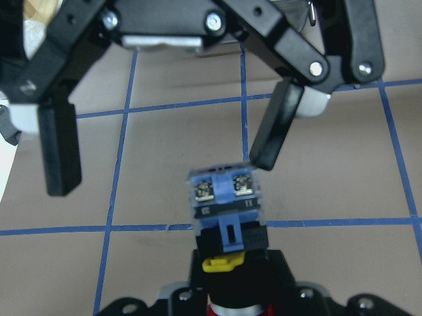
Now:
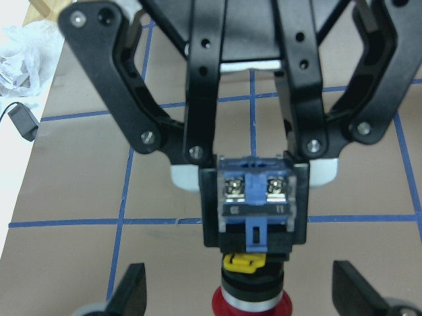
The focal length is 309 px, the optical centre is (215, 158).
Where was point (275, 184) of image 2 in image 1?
moved
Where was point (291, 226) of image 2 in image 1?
moved
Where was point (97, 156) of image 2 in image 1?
[84, 160]
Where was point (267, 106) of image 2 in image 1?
[258, 107]
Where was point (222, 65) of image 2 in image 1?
moved
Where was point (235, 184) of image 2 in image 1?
moved
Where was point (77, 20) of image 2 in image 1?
moved
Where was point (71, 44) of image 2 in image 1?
moved
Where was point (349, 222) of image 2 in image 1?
[344, 226]
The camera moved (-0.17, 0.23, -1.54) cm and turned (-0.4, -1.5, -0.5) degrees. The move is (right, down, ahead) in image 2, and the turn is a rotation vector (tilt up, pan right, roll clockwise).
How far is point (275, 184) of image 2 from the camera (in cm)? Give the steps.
Same point in image 1: it moved, so can't triangulate
Depth ≈ 14.0 cm
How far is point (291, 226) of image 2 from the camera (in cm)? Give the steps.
Same point in image 1: it moved, so can't triangulate
Depth ≈ 14.6 cm
